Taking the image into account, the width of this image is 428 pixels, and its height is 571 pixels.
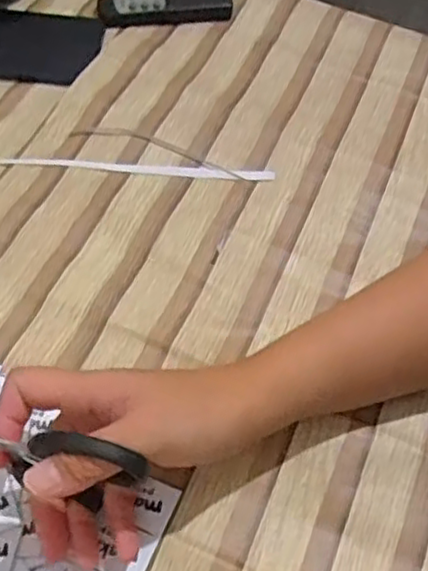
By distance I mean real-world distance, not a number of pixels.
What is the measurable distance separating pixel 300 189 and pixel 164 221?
0.330ft

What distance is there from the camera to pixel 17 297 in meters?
0.416

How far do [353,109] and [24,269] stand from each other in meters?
0.284

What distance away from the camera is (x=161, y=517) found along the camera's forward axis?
0.354 metres

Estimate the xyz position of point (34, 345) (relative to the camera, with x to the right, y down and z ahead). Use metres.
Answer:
(-0.105, 0.035, 0.400)

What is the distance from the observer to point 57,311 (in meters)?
0.410

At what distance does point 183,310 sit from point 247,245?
6.6 cm

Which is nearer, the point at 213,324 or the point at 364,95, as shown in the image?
the point at 213,324

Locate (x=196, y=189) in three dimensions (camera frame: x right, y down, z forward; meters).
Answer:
(-0.012, -0.067, 0.477)

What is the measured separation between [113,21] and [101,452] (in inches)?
15.90

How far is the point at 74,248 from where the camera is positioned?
0.442 metres

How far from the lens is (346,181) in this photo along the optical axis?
0.489 m

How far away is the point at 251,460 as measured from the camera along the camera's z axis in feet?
1.202

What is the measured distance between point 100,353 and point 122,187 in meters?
0.131

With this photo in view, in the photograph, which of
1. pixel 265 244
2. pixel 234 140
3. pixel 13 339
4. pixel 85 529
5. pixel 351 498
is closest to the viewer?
pixel 85 529

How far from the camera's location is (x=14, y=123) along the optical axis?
0.497 meters

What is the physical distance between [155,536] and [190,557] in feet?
0.067

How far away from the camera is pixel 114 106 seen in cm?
50.1

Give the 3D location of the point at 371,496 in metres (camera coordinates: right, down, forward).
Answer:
(0.083, 0.111, 0.366)

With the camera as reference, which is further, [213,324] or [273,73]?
[273,73]

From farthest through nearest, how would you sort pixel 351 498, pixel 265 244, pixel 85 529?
pixel 265 244 > pixel 351 498 > pixel 85 529

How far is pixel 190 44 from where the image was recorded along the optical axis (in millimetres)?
572
